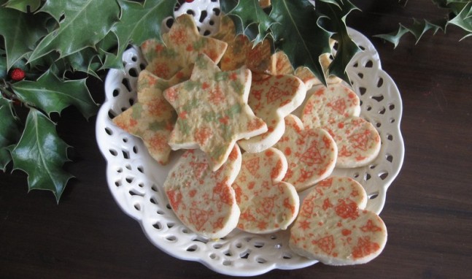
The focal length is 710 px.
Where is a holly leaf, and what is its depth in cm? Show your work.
Position in the image: (41, 155)
Opposite edges: (31, 109), (57, 201)
Size in pixels = sqrt((57 - 31)**2 + (201 - 109)**2) = 96 px
Actual size ~ 6.1 cm
Distance = focal length * actual size / size in pixels = 710 * 6.1 / 96 = 45.1 cm
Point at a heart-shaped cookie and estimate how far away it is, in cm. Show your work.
Position in the image: (338, 225)
Opposite edges: (300, 207), (384, 246)
Size in pixels = sqrt((384 - 300)**2 + (246 - 207)**2) = 93 px
Actual size ~ 5.5 cm
Distance = focal length * actual size / size in pixels = 710 * 5.5 / 93 = 42.0 cm
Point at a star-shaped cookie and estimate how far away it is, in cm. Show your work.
Position in the image: (212, 110)
Opposite edges: (206, 56), (214, 170)
Size in pixels = sqrt((214 - 206)**2 + (170 - 56)**2) = 114 px
Actual size ~ 7.1 cm
Distance = focal length * actual size / size in pixels = 710 * 7.1 / 114 = 44.2 cm
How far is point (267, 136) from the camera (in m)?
0.435
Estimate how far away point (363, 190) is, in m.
0.431
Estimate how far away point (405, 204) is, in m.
0.463
